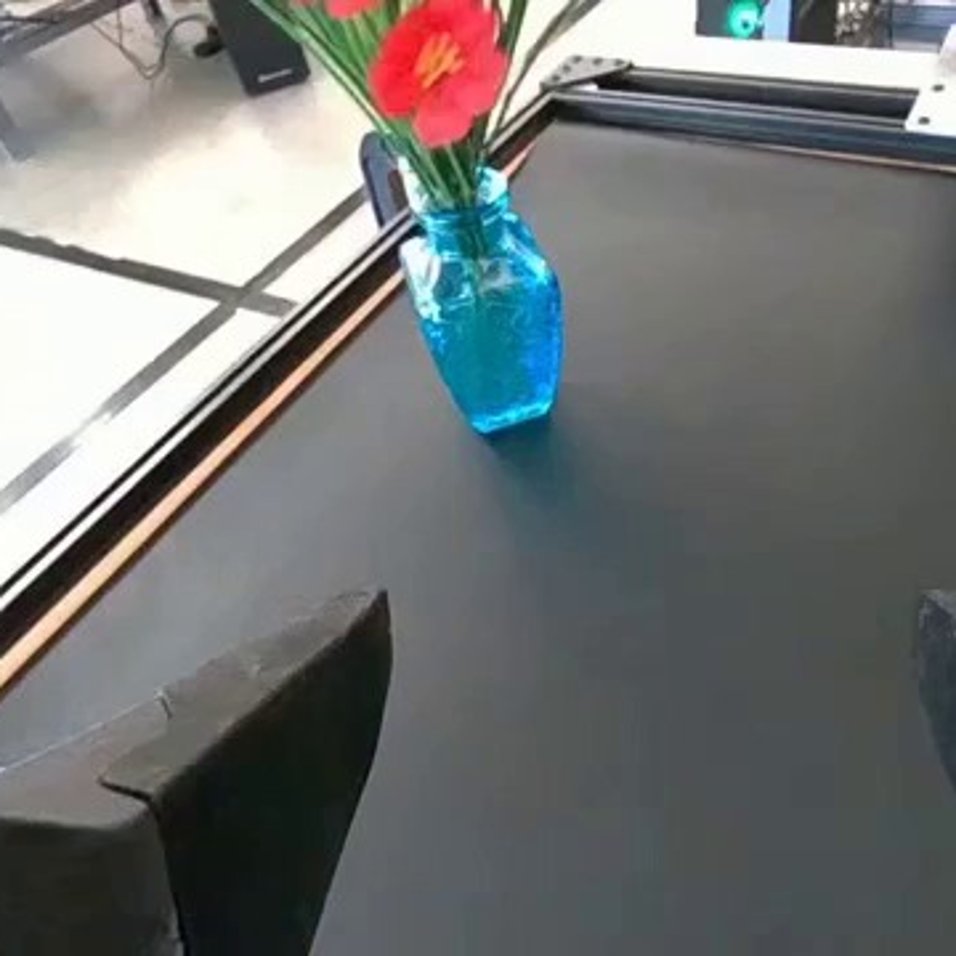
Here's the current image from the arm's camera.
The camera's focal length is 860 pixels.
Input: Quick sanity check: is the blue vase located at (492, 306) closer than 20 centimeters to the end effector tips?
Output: no
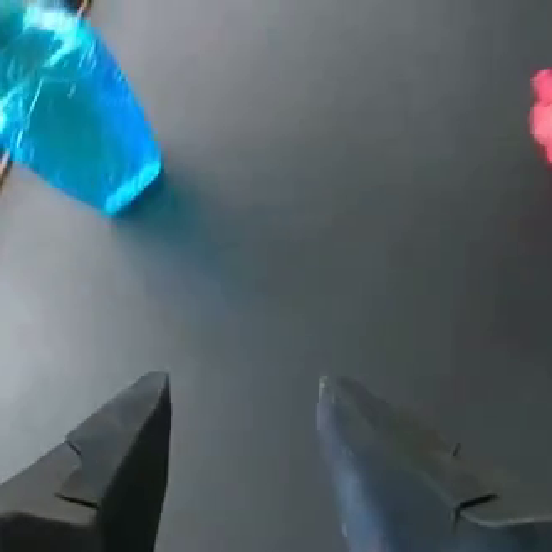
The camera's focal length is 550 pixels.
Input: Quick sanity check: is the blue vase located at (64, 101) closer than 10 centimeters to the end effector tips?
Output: no
